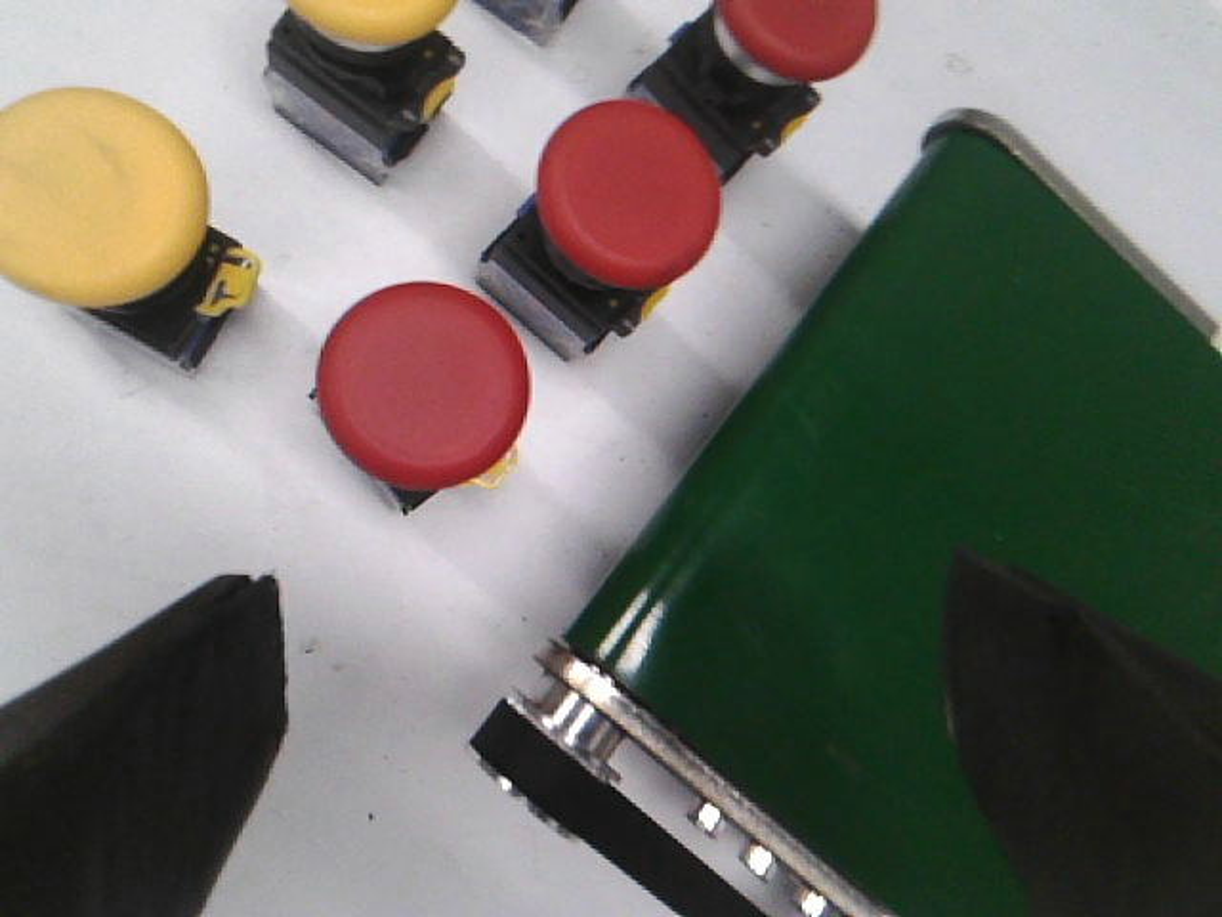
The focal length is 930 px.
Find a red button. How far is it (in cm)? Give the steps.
Pixel: (422, 367)
Edge pixels: (317, 386), (527, 386)
Size in pixels = 527 − 317 = 210 px
True size ≈ 3.7 cm
Distance from the camera = focal length × true size / size in pixels = 930 × 3.7 / 210 = 16.4 cm
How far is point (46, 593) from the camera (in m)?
0.214
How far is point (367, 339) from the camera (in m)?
0.168
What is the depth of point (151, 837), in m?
0.080
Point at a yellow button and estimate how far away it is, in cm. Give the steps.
Pixel: (104, 186)
Edge pixels: (104, 90), (104, 306)
Size in pixels = 306 − 90 = 216 px
True size ≈ 3.8 cm
Distance from the camera = focal length × true size / size in pixels = 930 × 3.8 / 216 = 16.4 cm
